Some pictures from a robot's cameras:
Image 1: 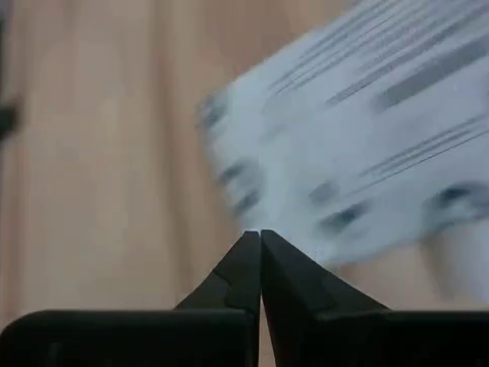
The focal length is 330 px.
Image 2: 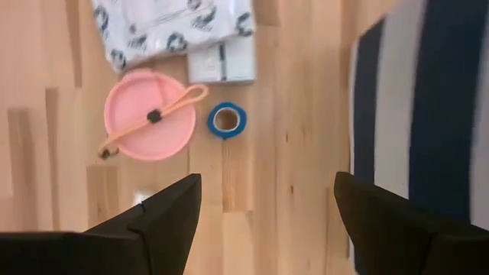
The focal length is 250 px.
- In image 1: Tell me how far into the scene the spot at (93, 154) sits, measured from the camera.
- around 22.2 centimeters
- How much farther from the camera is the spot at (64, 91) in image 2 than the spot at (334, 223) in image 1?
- 16.5 centimeters
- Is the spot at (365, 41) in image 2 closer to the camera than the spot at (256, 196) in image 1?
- no
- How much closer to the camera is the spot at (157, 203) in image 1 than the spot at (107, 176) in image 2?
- 11.8 centimeters
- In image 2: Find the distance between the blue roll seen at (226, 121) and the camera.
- around 31.3 centimeters
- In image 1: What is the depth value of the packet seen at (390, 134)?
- around 13.6 centimeters
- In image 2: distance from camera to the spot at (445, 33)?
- around 19.4 centimeters
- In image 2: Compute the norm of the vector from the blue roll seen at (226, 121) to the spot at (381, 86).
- around 18.7 centimeters
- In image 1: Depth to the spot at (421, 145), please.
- around 13.1 centimeters
